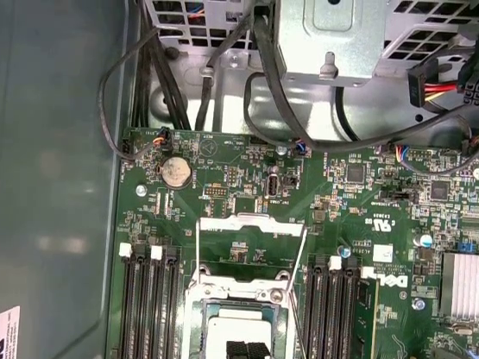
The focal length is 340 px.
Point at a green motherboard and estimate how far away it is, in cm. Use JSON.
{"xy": [384, 224], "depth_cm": 23.3}
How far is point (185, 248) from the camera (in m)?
0.236
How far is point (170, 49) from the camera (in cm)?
24.9
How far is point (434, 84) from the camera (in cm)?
19.4
